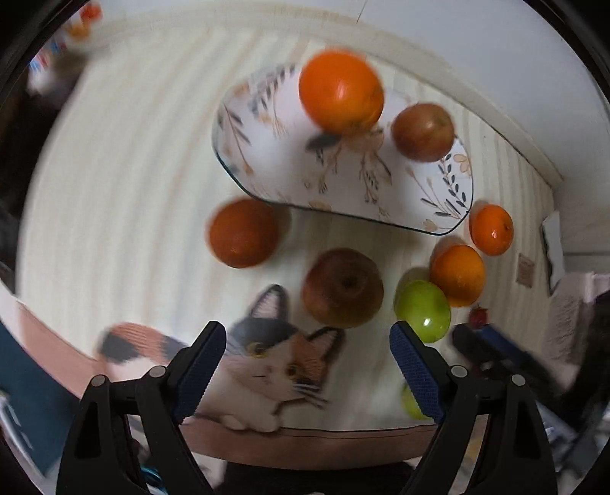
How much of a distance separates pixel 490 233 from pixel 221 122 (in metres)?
0.305

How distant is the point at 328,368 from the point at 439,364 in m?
0.155

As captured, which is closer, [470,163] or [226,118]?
[226,118]

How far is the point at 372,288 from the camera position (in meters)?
0.164

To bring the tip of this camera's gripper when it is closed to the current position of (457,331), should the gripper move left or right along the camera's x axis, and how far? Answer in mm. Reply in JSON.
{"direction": "right", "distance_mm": 102}

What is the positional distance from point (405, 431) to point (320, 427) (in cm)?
12.3

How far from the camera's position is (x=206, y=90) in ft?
0.653

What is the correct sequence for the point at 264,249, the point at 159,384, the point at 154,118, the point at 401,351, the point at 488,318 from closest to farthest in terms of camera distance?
the point at 159,384, the point at 401,351, the point at 264,249, the point at 154,118, the point at 488,318

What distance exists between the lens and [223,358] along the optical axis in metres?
0.198

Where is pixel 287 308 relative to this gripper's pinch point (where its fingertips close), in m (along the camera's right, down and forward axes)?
(-0.017, 0.011, 0.077)

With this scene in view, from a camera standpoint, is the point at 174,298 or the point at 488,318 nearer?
the point at 174,298

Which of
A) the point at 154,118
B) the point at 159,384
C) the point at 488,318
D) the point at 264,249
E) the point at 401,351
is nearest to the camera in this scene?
the point at 159,384

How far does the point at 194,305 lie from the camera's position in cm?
19.5

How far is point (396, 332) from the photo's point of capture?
0.350 ft

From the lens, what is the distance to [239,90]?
17.7cm

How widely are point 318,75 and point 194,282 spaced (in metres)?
0.208

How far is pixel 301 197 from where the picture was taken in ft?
0.631

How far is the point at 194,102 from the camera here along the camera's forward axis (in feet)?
0.647

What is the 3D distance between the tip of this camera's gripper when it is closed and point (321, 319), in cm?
4.4

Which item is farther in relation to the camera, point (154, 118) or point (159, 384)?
point (154, 118)

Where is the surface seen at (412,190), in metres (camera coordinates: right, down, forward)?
(0.111, -0.072, 0.221)

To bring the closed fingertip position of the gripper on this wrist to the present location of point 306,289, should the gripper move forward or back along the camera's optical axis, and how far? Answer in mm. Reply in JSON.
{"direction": "forward", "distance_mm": 42}

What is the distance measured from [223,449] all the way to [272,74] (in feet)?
1.358

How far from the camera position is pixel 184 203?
196 mm

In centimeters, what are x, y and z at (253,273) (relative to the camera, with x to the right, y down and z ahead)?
(-4.7, 1.3, 20.4)

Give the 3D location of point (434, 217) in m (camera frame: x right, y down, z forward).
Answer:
(0.133, -0.042, 0.216)

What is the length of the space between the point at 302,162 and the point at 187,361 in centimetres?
18.7
